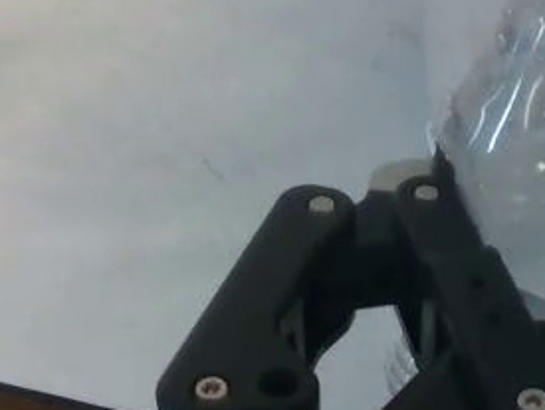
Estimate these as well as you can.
Operator: From where this photo was taken, how far away is the point at <54, 300>? I need it in cm.
Robot: 49.2 cm
Operator: Could you estimate how far the point at <355, 407> is from the camera? I need it in cm.
Robot: 60.0 cm
Operator: Which of these is closer to the viewer: the point at <125, 383> or the point at <280, 129>?
Robot: the point at <280, 129>
Operator: Can you estimate how far the point at <270, 2> is from the point at <125, 383>? I need it in cm.
Robot: 36.0 cm
